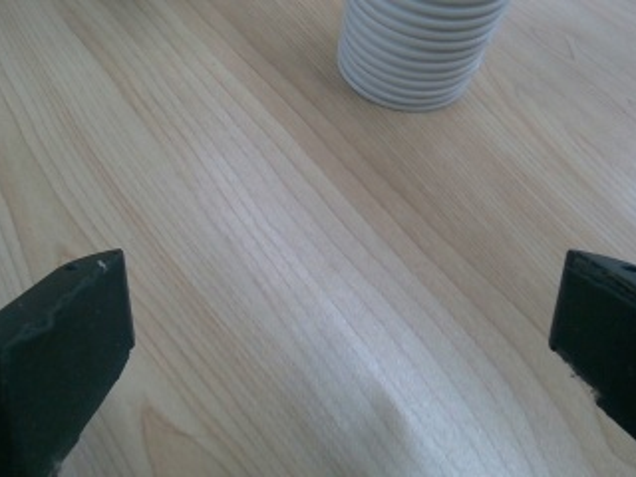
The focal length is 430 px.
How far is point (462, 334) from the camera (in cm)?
16.3
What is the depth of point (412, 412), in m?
0.148
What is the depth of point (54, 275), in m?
0.077
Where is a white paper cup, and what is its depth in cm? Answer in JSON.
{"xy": [412, 46], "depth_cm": 18.5}
